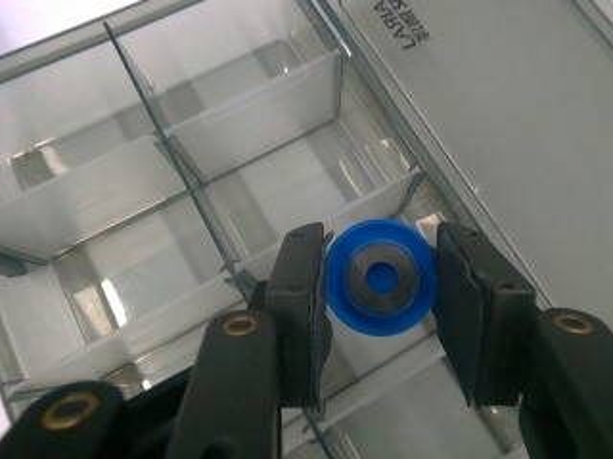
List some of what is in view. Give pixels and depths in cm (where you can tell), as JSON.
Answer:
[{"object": "divider", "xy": [364, 207], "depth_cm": 12.9}, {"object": "blue ring", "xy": [380, 278]}]

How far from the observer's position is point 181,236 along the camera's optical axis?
0.17 metres

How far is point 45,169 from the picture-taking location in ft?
0.57

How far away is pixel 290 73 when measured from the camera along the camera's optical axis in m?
0.13

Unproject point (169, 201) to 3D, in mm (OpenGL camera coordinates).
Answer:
(-53, 11, -168)

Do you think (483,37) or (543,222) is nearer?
(543,222)

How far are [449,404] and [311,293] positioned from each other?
0.342 feet

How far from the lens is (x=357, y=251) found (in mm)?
86

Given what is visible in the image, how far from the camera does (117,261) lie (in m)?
0.16

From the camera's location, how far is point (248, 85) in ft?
0.59

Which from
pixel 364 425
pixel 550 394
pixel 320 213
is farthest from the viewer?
pixel 320 213

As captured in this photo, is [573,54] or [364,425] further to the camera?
[573,54]

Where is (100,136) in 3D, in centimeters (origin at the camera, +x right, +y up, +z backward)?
(-8.3, 3.8, -17.8)

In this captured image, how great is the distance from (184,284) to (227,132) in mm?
59

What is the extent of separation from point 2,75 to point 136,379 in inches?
4.35

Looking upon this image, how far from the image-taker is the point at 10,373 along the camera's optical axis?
11.8cm

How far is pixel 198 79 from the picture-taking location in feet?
0.60

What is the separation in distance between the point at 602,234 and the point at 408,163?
84 millimetres
